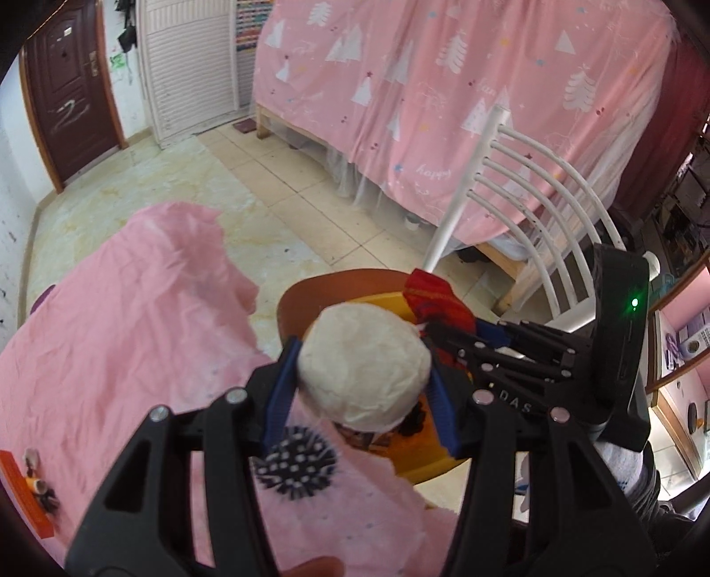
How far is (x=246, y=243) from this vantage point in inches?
46.99

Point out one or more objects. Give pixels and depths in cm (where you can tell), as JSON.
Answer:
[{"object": "white crumpled paper ball", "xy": [364, 366], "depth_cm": 9.1}, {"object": "pink cloth", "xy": [111, 320]}, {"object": "pink-curtained bed", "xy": [466, 111], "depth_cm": 82.5}, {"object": "yellow bin", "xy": [426, 453]}]

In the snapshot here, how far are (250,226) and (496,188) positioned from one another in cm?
114.2

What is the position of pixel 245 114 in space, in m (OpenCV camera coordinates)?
(-1.020, -1.495, 1.983)

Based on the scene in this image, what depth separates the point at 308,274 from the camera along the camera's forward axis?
1.139m

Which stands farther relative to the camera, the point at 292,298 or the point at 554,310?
the point at 292,298

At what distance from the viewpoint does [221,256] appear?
0.265 metres

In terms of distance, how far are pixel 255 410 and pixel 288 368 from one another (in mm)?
23

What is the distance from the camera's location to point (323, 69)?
3.513 ft

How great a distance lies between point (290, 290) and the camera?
59.8 cm

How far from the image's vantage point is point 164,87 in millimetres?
1262

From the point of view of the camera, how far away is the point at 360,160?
46.67 inches

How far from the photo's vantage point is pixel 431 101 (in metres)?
0.894

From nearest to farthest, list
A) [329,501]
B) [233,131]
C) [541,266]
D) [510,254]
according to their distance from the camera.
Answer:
[329,501]
[541,266]
[510,254]
[233,131]

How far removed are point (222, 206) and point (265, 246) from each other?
0.411m

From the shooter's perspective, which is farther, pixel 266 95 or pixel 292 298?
pixel 266 95

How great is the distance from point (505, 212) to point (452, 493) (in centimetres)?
105.1

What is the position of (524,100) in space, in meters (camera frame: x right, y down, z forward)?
(0.582, -0.633, 0.669)
